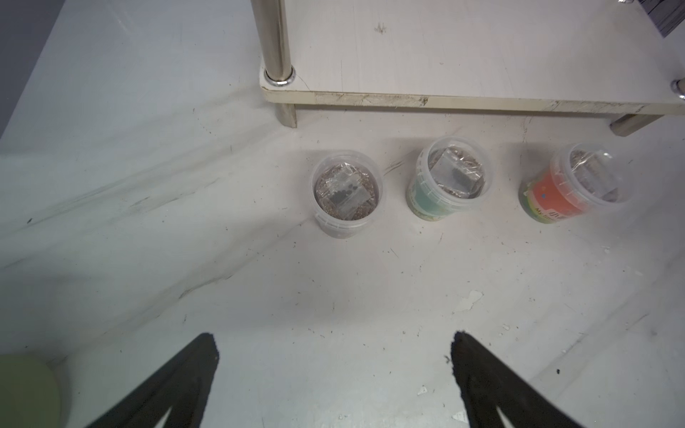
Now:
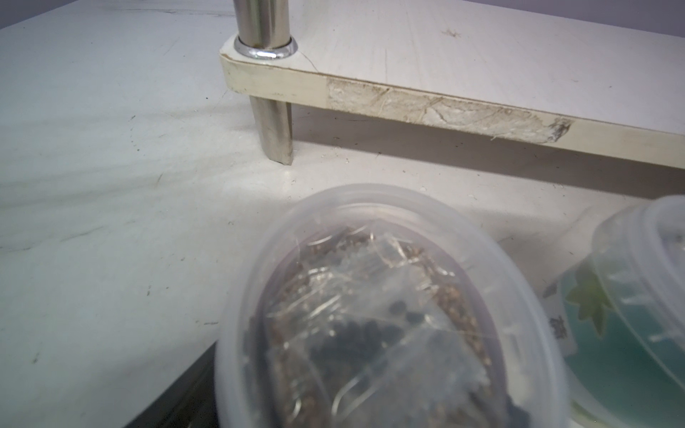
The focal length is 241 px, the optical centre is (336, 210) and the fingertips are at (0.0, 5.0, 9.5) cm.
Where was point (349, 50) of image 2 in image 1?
[321, 67]
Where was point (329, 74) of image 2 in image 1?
[315, 90]
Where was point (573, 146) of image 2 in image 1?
[432, 106]
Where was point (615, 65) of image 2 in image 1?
[472, 41]
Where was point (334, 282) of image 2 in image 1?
[332, 182]
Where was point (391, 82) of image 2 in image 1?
[344, 89]
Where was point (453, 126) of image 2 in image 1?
[376, 104]
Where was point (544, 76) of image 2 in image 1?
[425, 64]
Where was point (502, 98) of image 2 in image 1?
[396, 88]
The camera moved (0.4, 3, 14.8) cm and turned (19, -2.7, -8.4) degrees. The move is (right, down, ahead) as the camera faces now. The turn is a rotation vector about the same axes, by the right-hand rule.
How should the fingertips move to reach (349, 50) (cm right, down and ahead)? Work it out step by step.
Same point in image 1: (321, 67)
Lens distortion: small
Corrected for the turn = (321, 67) rotated by (-19, 2.7, 8.4) degrees = (347, 160)
Disparity in y = 160 - 50 = 110 px
Pixels from centre = 160 - 210 = -50 px
Depth = (focal length × move down - pixels from centre × move ahead) / disparity = (241 × 3 - (-50) × 14.8) / 110 = (723 - (-740)) / 110 = 1463 / 110 = 13.3 cm
Right of the camera ≈ 0.7 cm
Down from the camera ≈ -8.3 cm
From the fingertips = (right, down, depth) - fingertips = (0.7, -8.3, 13.3) - (0.0, 5.0, 9.5) = (0.7, -13.3, 3.8) cm
Between the fingers? no
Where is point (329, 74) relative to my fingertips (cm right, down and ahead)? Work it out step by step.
Same point in image 1: (315, 90)
Lens distortion: small
Corrected for the turn = (315, 90) rotated by (-19, 2.7, 8.4) degrees = (338, 178)
Disparity in y = 178 - 74 = 104 px
Pixels from centre = 178 - 210 = -32 px
Depth = (focal length × move down - pixels from centre × move ahead) / disparity = (241 × 3 - (-32) × 14.8) / 104 = (723 - (-473.6)) / 104 = 1196.6 / 104 = 11.5 cm
Right of the camera ≈ -0.3 cm
Down from the camera ≈ -6.1 cm
From the fingertips = (right, down, depth) - fingertips = (-0.3, -6.1, 11.5) - (0.0, 5.0, 9.5) = (-0.3, -11.1, 2.0) cm
Between the fingers? no
